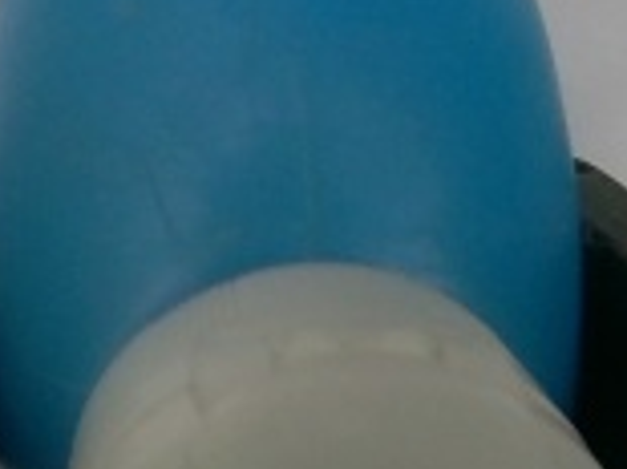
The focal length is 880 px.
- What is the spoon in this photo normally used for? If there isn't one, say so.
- There is no spoon in view
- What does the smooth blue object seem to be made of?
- Probably plastic
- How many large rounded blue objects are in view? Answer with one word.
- One
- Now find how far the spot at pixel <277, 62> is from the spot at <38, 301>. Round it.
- 3 cm
